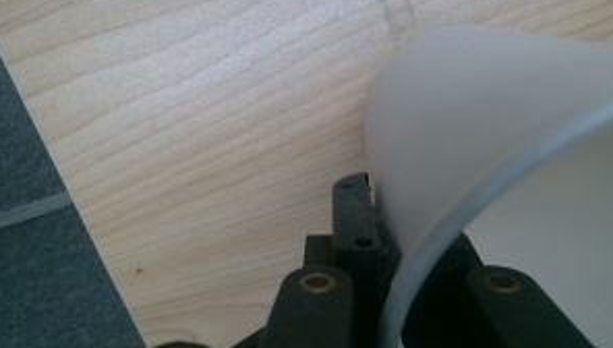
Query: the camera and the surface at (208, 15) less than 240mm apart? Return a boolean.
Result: true
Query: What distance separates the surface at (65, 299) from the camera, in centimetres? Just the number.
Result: 91.3
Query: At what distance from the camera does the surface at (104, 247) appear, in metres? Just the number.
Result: 0.198
